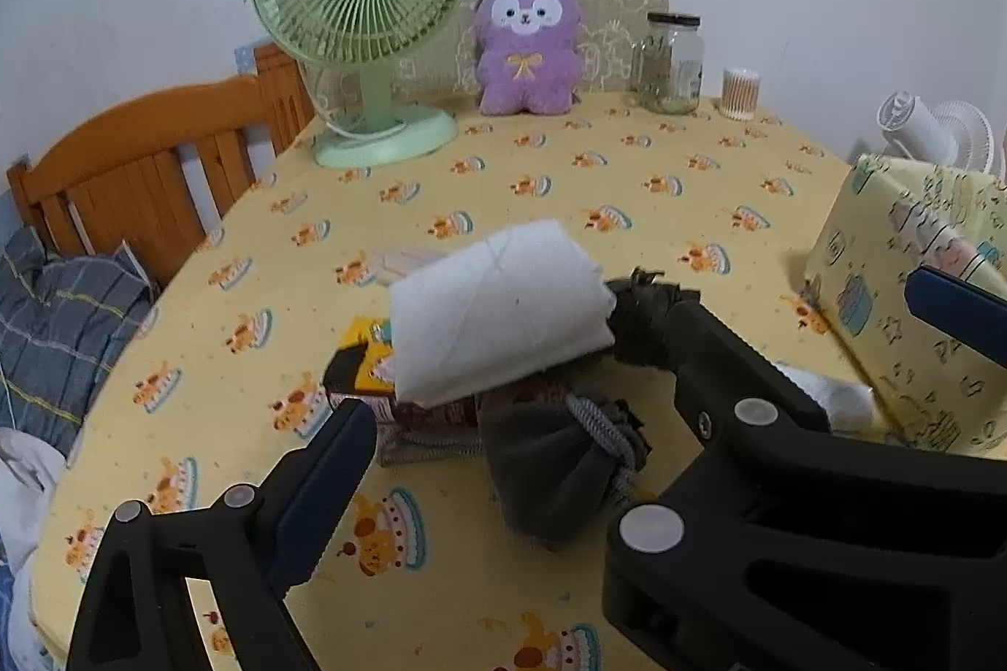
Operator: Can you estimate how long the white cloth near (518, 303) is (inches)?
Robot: 3.6 in.
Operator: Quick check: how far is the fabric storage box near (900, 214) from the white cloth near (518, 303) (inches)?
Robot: 7.3 in.
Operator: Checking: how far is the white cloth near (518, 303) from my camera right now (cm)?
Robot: 17.4 cm.
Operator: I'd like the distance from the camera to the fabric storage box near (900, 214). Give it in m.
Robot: 0.167 m.
